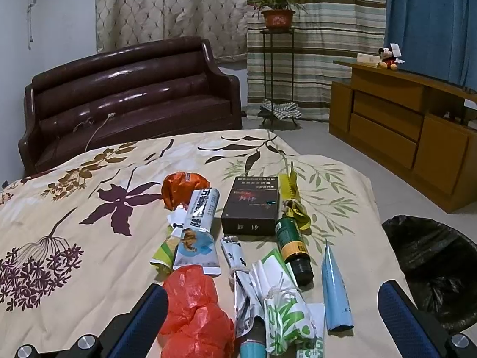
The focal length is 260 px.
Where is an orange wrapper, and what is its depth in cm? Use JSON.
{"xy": [179, 185], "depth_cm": 29.0}
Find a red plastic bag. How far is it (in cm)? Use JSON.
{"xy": [194, 332], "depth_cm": 14.0}
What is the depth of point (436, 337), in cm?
6.6
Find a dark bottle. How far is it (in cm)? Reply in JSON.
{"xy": [293, 248], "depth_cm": 22.1}
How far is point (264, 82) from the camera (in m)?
2.310
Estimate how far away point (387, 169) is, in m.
1.669
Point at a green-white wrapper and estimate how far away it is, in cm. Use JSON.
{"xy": [286, 312], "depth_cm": 16.6}
